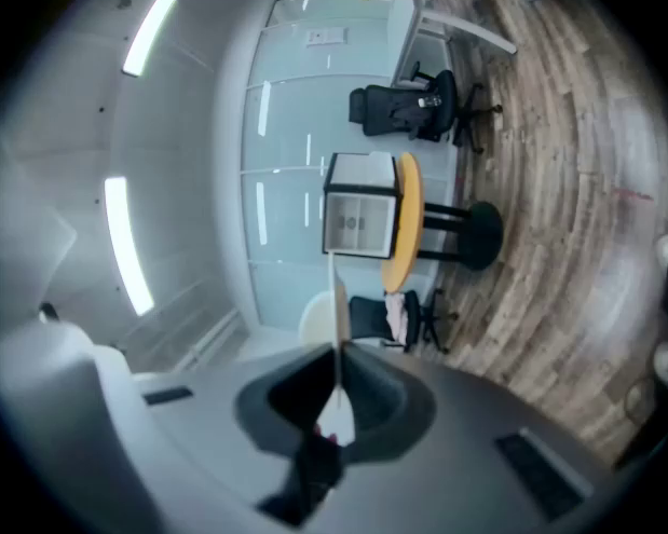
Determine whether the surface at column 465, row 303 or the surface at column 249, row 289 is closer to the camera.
the surface at column 465, row 303
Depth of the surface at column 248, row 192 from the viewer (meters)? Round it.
1.6 m
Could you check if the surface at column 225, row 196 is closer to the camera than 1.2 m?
no
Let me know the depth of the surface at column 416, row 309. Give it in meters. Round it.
1.3 m
